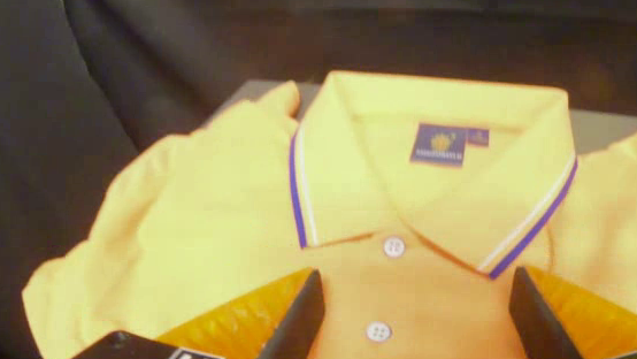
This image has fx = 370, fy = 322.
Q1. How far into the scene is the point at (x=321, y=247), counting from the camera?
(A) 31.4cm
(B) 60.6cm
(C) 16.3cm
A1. (C) 16.3cm

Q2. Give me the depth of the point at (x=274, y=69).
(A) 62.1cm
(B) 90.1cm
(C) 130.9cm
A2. (A) 62.1cm

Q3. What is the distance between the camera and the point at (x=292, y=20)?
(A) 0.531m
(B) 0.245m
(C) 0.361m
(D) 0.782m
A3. (A) 0.531m

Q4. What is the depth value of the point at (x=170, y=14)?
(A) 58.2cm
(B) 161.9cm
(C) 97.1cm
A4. (A) 58.2cm

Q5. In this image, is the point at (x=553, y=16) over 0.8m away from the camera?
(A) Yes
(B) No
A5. (B) No

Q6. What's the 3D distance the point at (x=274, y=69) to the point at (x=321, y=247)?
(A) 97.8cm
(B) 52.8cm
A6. (B) 52.8cm

